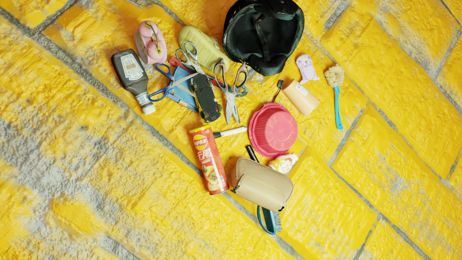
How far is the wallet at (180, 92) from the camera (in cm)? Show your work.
Edge pixels: (166, 95), (198, 111)
Actual size ≈ 11.4 cm
Size in pixels = √((198 - 166)² + (111 - 95)²) = 36 px
Focal length ≈ 330 px
Depth = focal length · actual size / size in pixels = 330 · 11.4 / 36 = 104.5 cm
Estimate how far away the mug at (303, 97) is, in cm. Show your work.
Edge pixels: (287, 85), (313, 110)
Actual size ≈ 12.7 cm
Size in pixels = √((313 - 287)² + (110 - 85)²) = 36 px
Depth = focal length · actual size / size in pixels = 330 · 12.7 / 36 = 116.4 cm
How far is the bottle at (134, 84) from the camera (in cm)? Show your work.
Edge pixels: (120, 51), (149, 113)
Actual size ≈ 20.4 cm
Size in pixels = √((149 - 120)² + (113 - 51)²) = 68 px
Depth = focal length · actual size / size in pixels = 330 · 20.4 / 68 = 99.0 cm
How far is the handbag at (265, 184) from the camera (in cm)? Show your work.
Edge pixels: (231, 171), (290, 198)
Actual size ≈ 20.5 cm
Size in pixels = √((290 - 231)² + (198 - 171)²) = 65 px
Depth = focal length · actual size / size in pixels = 330 · 20.5 / 65 = 104.1 cm
